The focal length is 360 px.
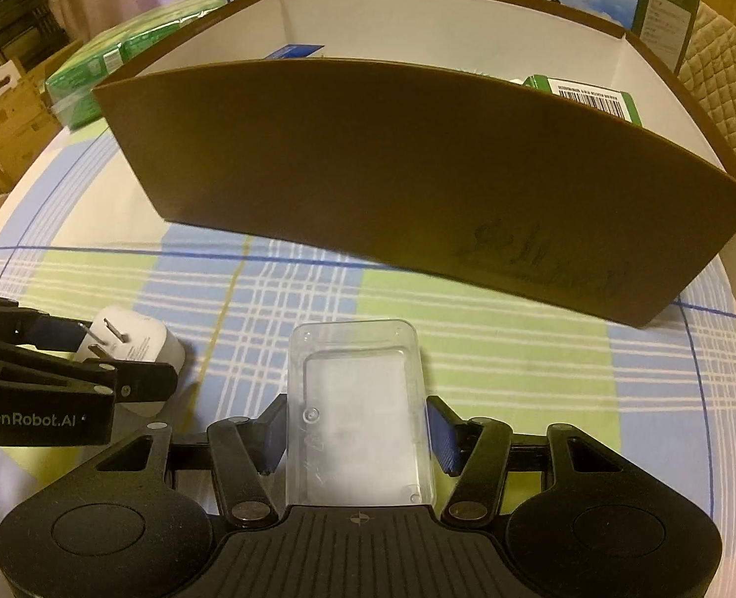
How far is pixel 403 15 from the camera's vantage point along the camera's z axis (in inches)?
10.75

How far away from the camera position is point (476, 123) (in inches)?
4.71

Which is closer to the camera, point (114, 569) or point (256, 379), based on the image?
point (114, 569)

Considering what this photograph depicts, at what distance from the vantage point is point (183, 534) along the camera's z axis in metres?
0.04

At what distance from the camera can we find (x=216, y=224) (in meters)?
0.23

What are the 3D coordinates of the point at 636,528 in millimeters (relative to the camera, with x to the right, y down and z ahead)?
(47, 39, 42)

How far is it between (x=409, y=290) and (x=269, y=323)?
0.08 metres

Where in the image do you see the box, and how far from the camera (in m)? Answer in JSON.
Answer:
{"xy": [360, 170], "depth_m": 0.157}

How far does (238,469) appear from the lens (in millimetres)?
69

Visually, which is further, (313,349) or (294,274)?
(294,274)

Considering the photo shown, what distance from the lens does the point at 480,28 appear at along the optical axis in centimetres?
26.2

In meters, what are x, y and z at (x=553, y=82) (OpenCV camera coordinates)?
(0.074, -0.087, 0.116)

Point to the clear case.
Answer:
(357, 413)

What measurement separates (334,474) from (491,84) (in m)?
0.14

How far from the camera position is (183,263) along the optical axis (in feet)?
0.72

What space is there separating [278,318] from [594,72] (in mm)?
351

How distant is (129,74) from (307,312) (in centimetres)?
19.1

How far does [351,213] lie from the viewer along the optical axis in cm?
18.4

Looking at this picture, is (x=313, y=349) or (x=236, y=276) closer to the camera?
(x=313, y=349)
